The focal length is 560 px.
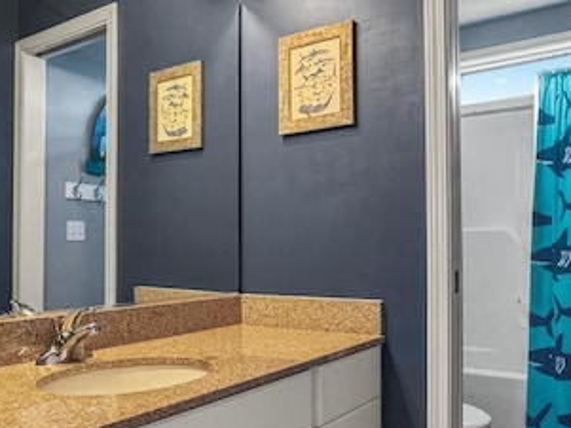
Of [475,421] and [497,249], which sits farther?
[497,249]

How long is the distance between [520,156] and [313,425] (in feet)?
6.39

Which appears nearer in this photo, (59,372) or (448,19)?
(59,372)

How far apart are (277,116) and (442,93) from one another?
0.57 meters

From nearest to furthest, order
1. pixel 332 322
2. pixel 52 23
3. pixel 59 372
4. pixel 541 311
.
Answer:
1. pixel 59 372
2. pixel 52 23
3. pixel 332 322
4. pixel 541 311

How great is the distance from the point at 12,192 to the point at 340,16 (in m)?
1.12

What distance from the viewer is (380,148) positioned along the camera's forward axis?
67.2 inches

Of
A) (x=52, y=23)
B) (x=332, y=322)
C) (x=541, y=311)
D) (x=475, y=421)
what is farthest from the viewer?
(x=541, y=311)

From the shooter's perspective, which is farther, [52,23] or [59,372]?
[52,23]

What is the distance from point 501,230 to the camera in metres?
2.76

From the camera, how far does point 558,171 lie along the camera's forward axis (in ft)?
8.32

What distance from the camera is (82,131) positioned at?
1572 millimetres

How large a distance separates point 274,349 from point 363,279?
405 mm

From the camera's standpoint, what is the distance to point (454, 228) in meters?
1.60

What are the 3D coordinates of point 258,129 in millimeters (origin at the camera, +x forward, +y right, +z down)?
(1968, -94, -283)

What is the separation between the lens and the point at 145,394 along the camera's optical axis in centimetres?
98

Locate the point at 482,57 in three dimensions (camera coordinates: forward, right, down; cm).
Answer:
(325, 111, -86)

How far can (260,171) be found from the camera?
1.95 m

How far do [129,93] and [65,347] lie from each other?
845mm

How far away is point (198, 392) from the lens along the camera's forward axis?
998 millimetres

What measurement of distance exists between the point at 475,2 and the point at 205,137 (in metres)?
1.90

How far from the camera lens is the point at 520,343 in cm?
264

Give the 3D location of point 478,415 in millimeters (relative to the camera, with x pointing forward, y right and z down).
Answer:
(2176, 780, 820)
